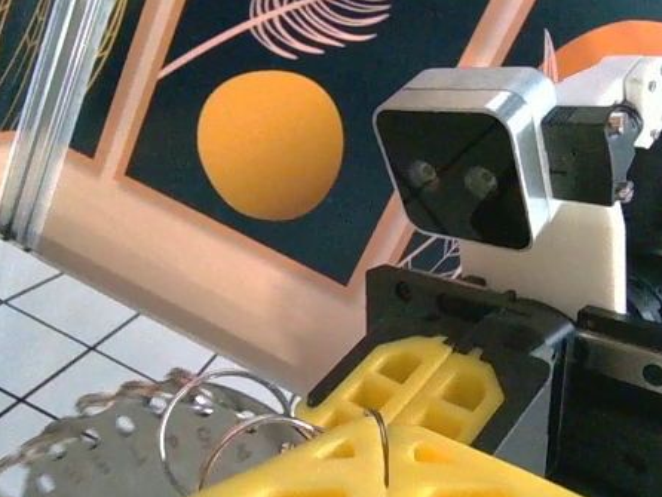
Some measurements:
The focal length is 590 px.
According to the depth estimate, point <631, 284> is 197 mm from the camera.
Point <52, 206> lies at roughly 776 mm from the camera.
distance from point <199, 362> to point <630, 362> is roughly 563 mm
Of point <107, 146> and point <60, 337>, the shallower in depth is point <60, 337>.
